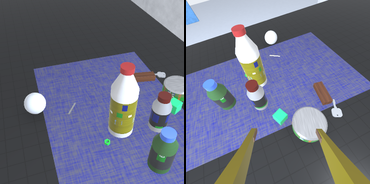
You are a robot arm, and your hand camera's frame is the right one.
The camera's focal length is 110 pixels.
distance the can near column 308, row 123 and the key near column 336, row 111 -> ~4.0 inches.
i need the depth for the spot at pixel column 362, row 128 -> ~11.0 inches.
closest to cam between the key near column 336, row 111 and the can near column 308, row 123? -> The can.
Judging from the image, how far is the cube near column 280, row 116 from the bottle near column 256, row 95? -> ~3.3 inches.
